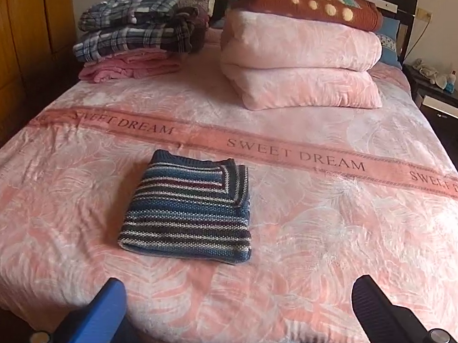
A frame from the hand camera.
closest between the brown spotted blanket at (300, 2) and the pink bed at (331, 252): The pink bed.
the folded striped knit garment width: 0.247 meters.
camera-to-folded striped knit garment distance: 0.543 meters.
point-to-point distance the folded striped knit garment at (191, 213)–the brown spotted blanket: 0.783 meters.
